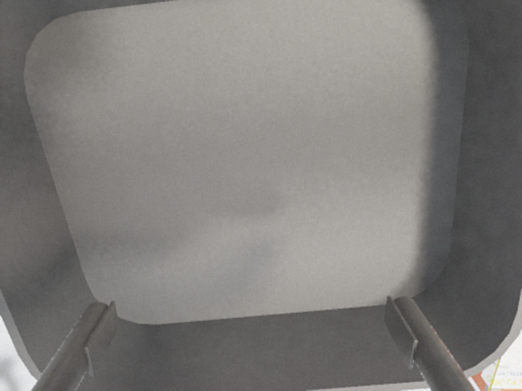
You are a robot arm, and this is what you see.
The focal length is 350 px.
> What lateral and vertical jog brings the TCP onto the line toward the spot at pixel (516, 157)? Reply in plain English.
11.4 cm to the right and 4.1 cm up should do it.
> Can you tell me the distance from the gripper's fingers to the bin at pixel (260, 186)? Reply in plain English.
Close to 9.5 cm.
> How far is the spot at pixel (134, 42) from my fingertips? Reply in plain English.
It's 14.3 cm.
> Tell me the sideways distance I'd have to cover to line up with the spot at pixel (18, 197). Reply in plain English.
It comes to 11.4 cm to the left.
> Gripper-frame vertical error to the spot at pixel (18, 197)? Reply in plain English.
Go 1.7 cm up.
